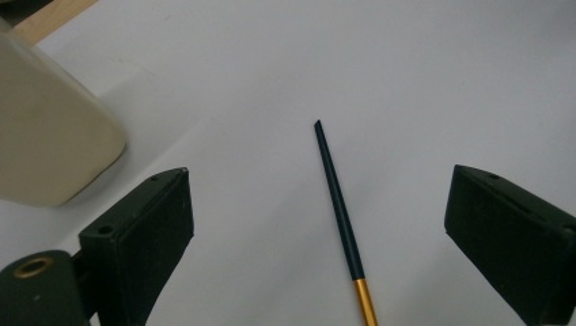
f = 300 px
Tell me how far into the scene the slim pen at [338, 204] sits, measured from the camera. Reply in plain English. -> In camera coordinates, the slim pen at [338, 204] has a depth of 18.4 cm.
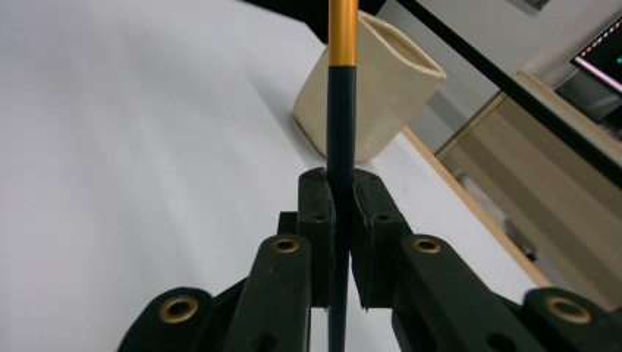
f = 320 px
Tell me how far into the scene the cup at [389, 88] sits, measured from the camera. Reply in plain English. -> In camera coordinates, the cup at [389, 88] has a depth of 23.3 cm.
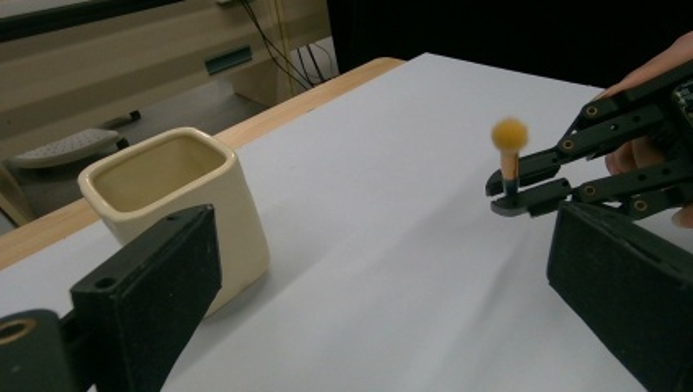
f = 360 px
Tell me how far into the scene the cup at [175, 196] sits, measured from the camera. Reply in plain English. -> In camera coordinates, the cup at [175, 196] has a depth of 19.6 cm.
